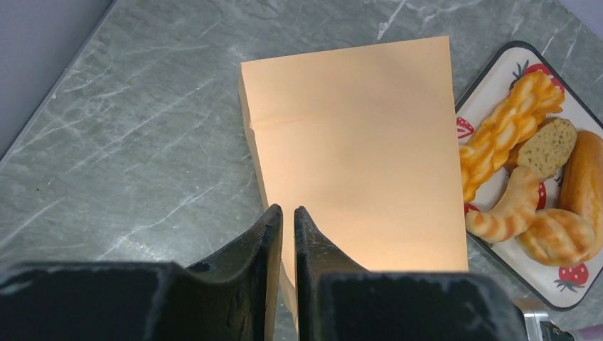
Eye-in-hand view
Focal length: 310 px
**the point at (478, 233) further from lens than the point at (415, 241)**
Yes.

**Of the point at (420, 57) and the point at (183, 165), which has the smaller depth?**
The point at (420, 57).

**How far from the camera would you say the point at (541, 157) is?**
430 millimetres.

